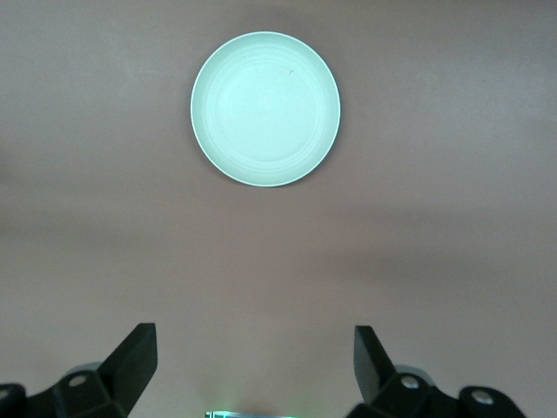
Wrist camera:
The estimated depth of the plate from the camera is 52.5 cm.
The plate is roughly 22.9 cm across.
